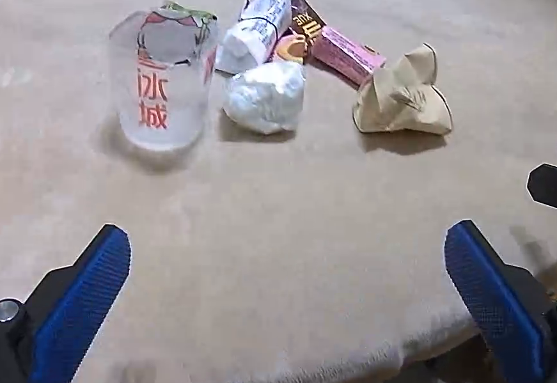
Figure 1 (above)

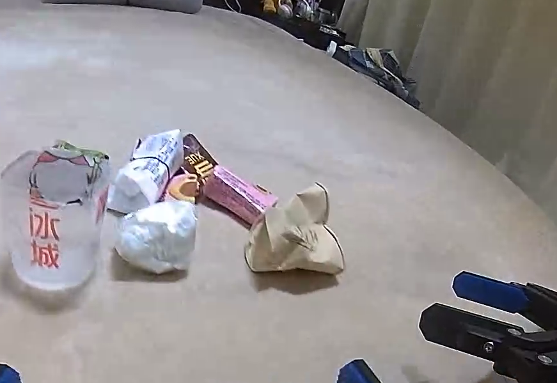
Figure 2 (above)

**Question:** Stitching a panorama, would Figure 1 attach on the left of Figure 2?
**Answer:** Yes.

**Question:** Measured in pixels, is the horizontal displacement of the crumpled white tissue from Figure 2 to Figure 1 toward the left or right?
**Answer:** Right.

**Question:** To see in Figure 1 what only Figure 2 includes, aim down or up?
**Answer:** Up.

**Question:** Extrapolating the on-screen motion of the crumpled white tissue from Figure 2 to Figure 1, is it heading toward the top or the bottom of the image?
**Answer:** The top.

